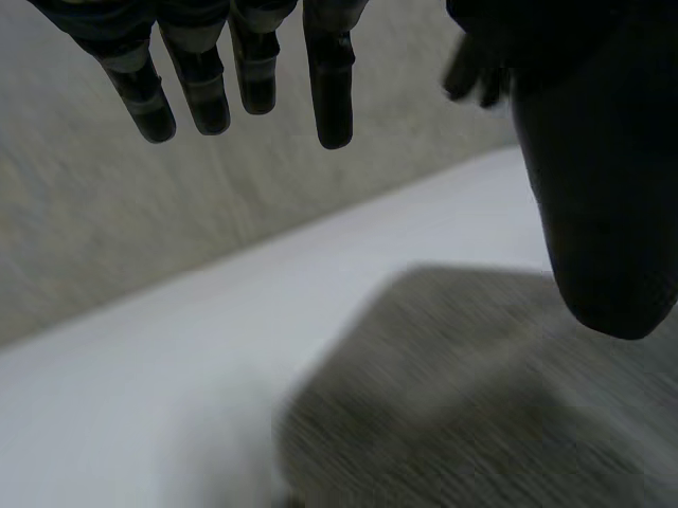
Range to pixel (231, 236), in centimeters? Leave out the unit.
71.0

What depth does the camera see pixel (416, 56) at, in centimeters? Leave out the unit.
83.1

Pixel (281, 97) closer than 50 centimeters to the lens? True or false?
False

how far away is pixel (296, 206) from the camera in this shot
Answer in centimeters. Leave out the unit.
75.8

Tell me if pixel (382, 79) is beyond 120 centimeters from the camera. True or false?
False

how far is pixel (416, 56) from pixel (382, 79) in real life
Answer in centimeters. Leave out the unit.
9.7

